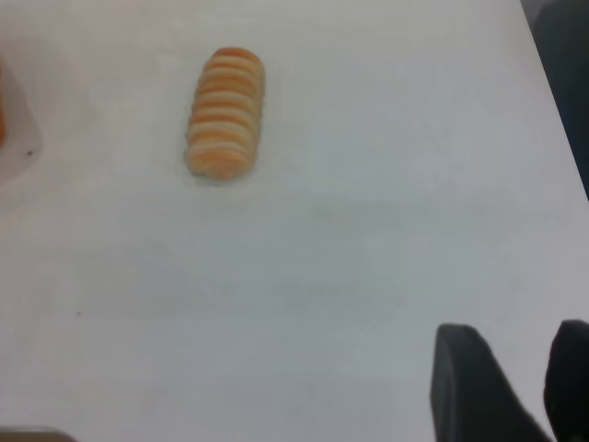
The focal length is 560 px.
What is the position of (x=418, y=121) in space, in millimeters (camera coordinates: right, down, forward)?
(128, -104, 558)

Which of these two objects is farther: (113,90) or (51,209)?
(113,90)

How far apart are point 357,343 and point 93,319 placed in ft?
0.68

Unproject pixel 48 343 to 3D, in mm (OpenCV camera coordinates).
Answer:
(-183, 90, 429)

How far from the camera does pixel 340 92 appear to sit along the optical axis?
1.884 feet

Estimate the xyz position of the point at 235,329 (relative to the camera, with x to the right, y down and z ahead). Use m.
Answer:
(-0.043, 0.082, 0.440)

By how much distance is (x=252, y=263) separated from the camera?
1.542 ft

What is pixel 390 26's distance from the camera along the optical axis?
628mm

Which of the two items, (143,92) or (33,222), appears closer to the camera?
(33,222)

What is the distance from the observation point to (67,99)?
0.56m

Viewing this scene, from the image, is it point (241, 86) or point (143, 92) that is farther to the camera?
point (143, 92)

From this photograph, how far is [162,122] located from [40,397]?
0.884ft

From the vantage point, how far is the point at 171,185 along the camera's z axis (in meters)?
0.51

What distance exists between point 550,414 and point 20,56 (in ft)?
2.00

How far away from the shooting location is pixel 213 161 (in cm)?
48.5

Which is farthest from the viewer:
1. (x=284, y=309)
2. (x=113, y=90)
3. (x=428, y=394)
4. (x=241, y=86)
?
(x=113, y=90)

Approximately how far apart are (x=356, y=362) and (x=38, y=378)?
9.32 inches

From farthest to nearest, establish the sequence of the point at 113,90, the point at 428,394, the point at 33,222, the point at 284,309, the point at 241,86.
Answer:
the point at 113,90 → the point at 241,86 → the point at 33,222 → the point at 284,309 → the point at 428,394

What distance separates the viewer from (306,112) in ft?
1.83

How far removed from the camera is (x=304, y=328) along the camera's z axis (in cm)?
44.2

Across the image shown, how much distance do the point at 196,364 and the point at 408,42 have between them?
411 mm

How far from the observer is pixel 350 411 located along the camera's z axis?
0.41 metres

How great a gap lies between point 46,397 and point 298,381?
18.3cm
